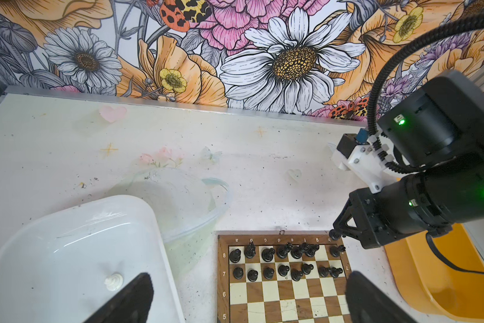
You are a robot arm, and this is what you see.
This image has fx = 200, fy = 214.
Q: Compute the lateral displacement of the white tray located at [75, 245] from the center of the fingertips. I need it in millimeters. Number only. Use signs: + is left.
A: 251
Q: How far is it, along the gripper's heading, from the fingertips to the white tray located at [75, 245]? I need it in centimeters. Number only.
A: 15.4
